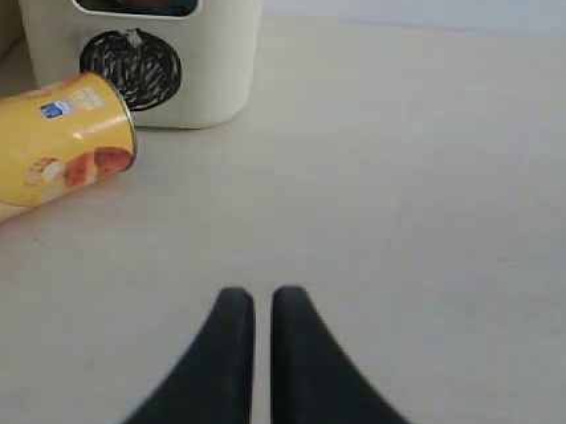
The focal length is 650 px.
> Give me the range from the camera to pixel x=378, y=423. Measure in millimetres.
The camera is 77 millimetres from pixel x=378, y=423.
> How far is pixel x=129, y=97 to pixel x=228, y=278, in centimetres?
16.1 centimetres
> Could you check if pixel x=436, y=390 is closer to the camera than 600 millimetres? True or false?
true
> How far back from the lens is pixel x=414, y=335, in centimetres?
The depth is 35.1 centimetres.
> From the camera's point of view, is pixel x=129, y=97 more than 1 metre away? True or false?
false
